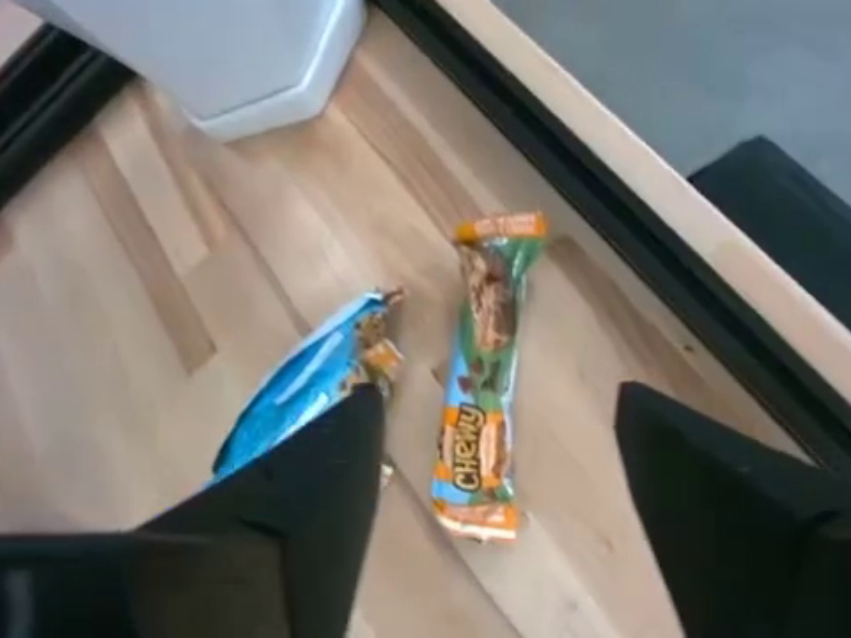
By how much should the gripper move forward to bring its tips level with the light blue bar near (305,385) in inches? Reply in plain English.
About 5.1 inches.
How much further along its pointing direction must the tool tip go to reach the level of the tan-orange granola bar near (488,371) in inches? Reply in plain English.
4.5 inches along the approach axis.
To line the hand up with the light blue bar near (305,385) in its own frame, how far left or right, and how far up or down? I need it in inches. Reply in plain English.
To center the light blue bar near (305,385) on the tool axis, the gripper moves 3.0 inches to the left and 2.4 inches down.
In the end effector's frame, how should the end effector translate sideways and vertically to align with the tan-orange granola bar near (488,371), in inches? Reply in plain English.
Shift 0.1 inches to the right and 1.8 inches down.
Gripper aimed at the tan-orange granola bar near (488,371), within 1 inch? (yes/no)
no
